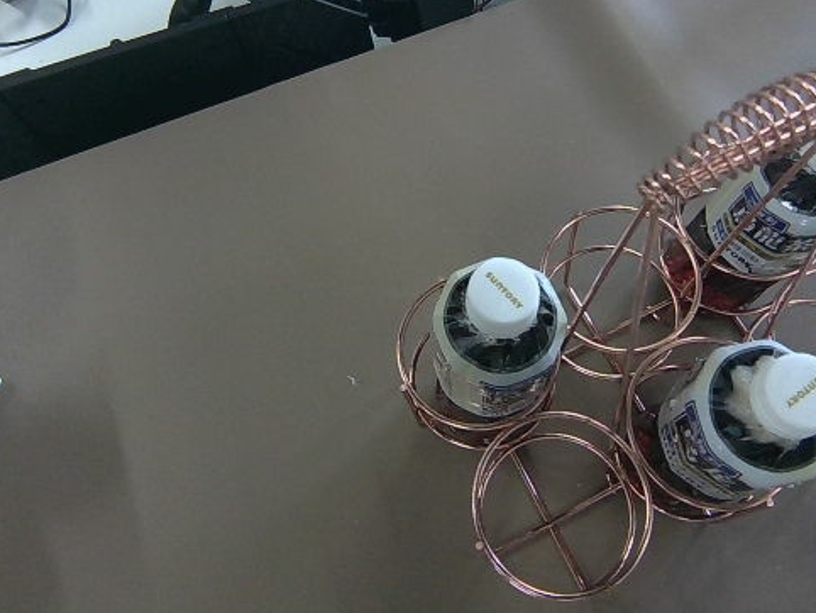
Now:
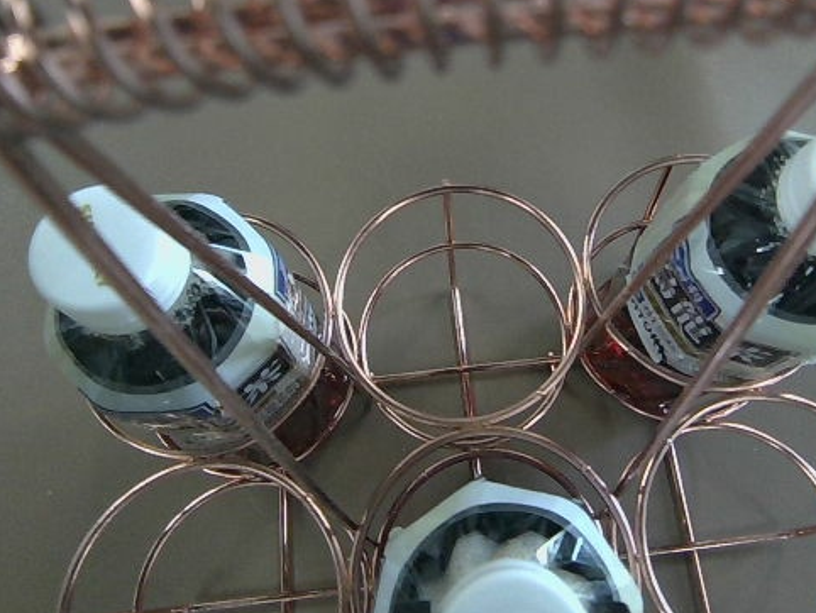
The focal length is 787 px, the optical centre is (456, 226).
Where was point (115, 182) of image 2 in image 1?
[630, 230]
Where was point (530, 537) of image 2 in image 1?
[764, 357]
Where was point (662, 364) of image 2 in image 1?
[750, 273]
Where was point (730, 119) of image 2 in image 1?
[696, 112]
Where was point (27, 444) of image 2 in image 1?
[325, 495]
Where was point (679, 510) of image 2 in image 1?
hidden
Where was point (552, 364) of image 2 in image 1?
[653, 312]
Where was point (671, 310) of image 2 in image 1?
[753, 237]
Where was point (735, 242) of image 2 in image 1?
[786, 185]
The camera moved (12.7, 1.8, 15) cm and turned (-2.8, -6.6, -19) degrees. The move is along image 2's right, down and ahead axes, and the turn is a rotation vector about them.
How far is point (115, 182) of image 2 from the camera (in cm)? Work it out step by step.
Same point in image 1: (630, 230)
Lens distortion: small
Without the rotation = (630, 230) rotated by (2.8, 6.6, 19) degrees = (721, 265)
Disparity in x = 721 - 115 = 606 px
Pixels from centre = 721 - 456 = 265 px
Depth = (focal length * move right - pixels from centre * move ahead) / disparity = (787 * 12.7 - 265 * 15) / 606 = (9994.9 - 3975) / 606 = 6019.9 / 606 = 9.9 cm
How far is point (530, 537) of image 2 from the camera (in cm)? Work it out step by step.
Same point in image 1: (764, 357)
Lens distortion: small
Without the rotation = (764, 357) rotated by (2.8, 6.6, 19) degrees = (812, 436)
Disparity in x = 812 - 530 = 282 px
Pixels from centre = 812 - 456 = 356 px
Depth = (focal length * move right - pixels from centre * move ahead) / disparity = (787 * 12.7 - 356 * 15) / 282 = (9994.9 - 5340) / 282 = 4654.9 / 282 = 16.5 cm
